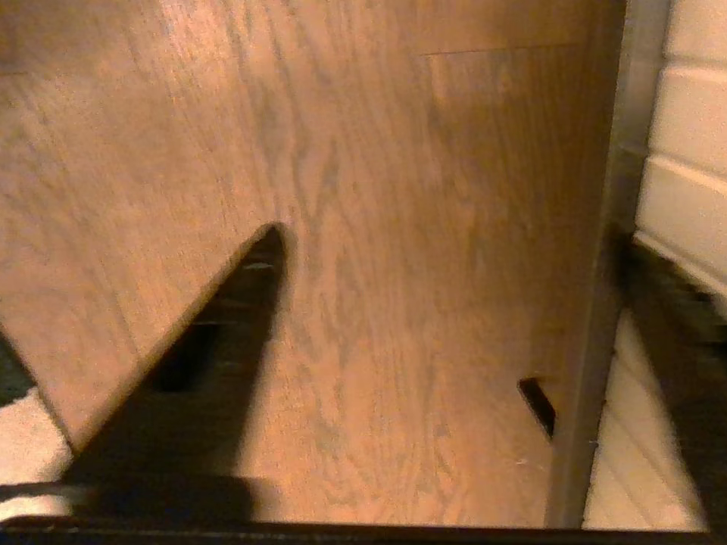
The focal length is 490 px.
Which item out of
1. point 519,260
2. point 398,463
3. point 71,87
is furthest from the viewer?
point 398,463

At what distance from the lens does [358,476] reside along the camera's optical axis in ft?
1.794

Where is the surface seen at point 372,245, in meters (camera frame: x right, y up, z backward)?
(0.009, 0.023, -0.418)

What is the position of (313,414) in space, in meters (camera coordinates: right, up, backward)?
(-0.049, -0.143, -0.496)

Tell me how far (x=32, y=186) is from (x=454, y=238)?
32.0 centimetres

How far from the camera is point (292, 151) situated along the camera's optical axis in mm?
373

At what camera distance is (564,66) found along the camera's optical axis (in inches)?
14.42

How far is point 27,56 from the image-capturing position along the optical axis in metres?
0.327

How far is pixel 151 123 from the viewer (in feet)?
1.159

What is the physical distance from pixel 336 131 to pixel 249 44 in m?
0.081

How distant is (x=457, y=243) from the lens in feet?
1.394

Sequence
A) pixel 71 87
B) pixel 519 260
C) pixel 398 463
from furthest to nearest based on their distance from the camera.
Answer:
pixel 398 463 → pixel 519 260 → pixel 71 87

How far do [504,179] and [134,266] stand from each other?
1.012ft

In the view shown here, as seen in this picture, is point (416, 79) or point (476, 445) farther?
point (476, 445)

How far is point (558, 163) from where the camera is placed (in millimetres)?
403

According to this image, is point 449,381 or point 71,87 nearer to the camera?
point 71,87

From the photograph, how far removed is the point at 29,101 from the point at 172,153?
3.52 inches

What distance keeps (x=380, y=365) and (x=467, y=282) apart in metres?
0.119

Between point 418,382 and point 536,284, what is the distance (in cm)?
15.5

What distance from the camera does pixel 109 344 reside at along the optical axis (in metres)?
0.430

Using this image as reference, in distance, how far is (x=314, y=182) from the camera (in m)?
0.386

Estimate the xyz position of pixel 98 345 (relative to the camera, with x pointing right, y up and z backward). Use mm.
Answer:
(-221, -61, -429)

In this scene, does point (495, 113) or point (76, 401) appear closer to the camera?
point (495, 113)
